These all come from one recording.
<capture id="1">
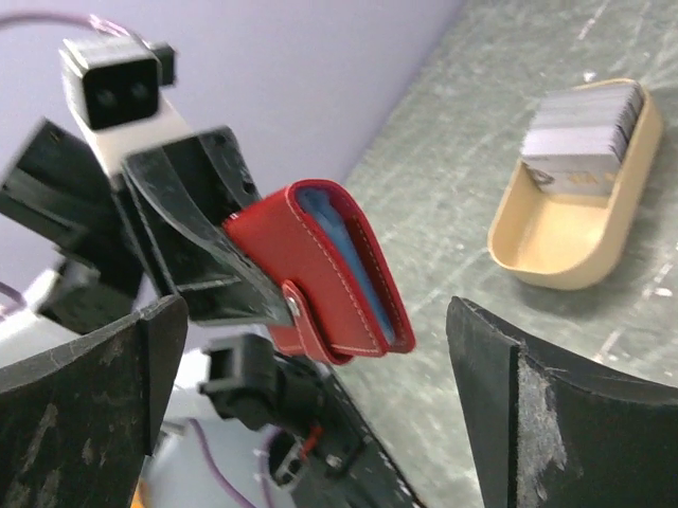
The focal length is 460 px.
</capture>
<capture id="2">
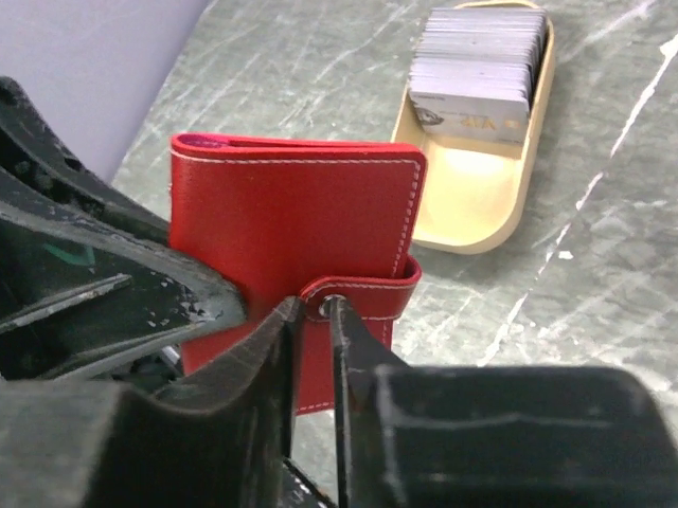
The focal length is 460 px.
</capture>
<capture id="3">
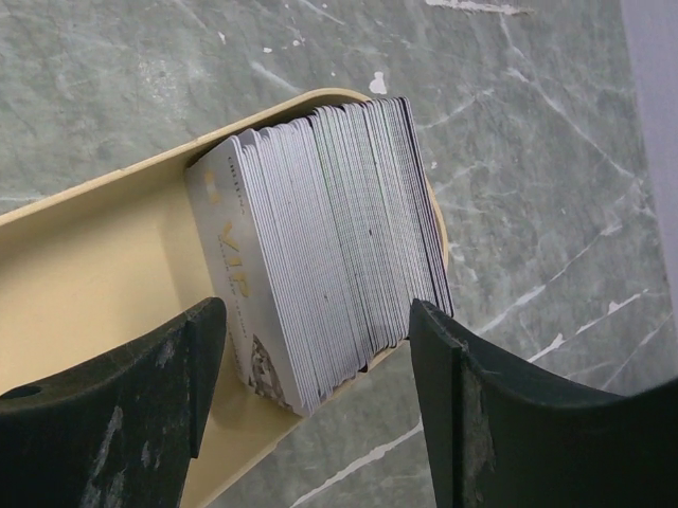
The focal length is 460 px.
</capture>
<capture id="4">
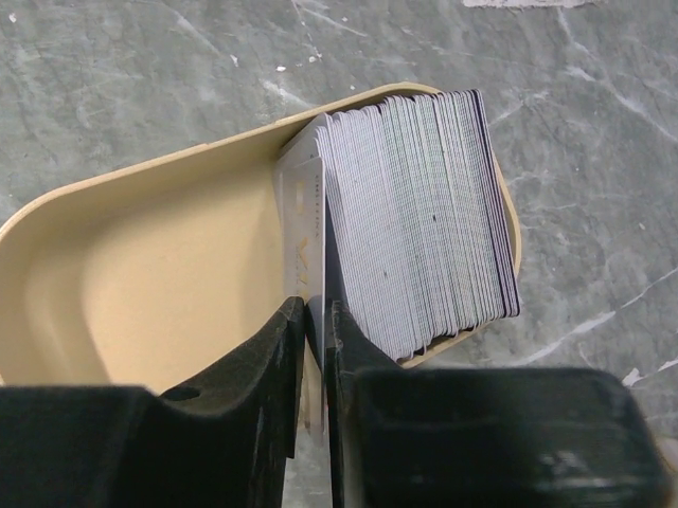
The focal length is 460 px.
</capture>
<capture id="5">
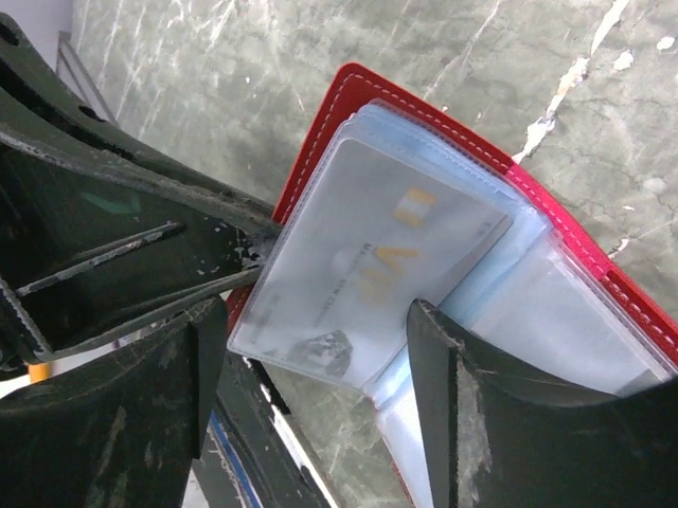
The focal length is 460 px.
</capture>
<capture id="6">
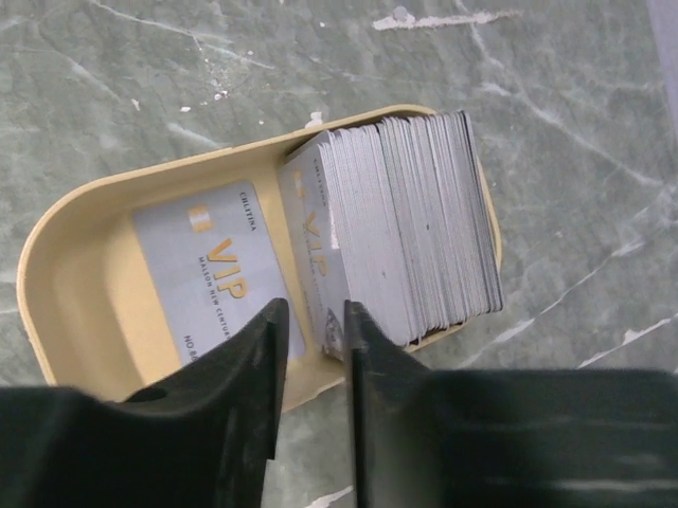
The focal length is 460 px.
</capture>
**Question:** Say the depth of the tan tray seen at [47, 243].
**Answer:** 6.3 inches.

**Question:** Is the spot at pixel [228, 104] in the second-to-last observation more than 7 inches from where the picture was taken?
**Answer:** Yes.

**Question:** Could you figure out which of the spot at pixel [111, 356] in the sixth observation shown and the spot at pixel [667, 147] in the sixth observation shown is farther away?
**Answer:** The spot at pixel [667, 147] in the sixth observation shown.

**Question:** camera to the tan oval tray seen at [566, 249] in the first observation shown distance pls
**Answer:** 16.1 inches.

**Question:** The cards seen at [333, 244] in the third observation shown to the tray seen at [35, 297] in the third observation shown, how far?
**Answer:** 4.0 inches.

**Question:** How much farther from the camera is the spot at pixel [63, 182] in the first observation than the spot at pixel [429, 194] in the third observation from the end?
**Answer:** 5.0 inches.

